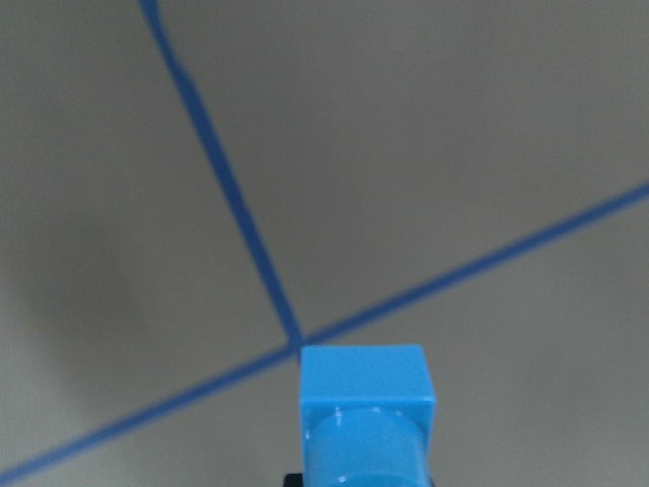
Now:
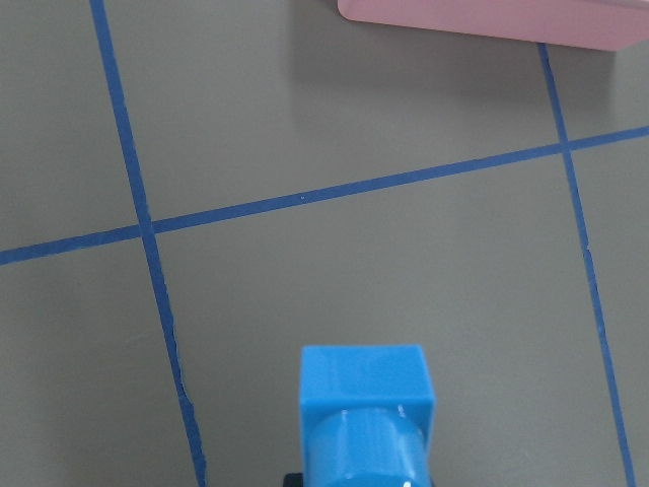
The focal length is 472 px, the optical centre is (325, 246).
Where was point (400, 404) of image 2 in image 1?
moved
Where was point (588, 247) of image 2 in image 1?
out of view
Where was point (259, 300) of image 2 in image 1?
out of view
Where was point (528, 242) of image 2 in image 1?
out of view
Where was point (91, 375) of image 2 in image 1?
out of view
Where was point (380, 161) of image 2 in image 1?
out of view
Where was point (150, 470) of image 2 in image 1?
[77, 32]
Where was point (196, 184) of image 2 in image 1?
out of view
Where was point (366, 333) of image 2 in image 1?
out of view
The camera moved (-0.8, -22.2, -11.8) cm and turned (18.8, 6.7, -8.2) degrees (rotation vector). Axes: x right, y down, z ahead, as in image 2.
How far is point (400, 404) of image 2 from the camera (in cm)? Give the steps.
Match in image 1: it moved, so can't triangulate
Depth by eye ≈ 12.0 cm
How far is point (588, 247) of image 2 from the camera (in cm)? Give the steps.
Match in image 1: out of view, so can't triangulate
Depth by eye ≈ 47.0 cm
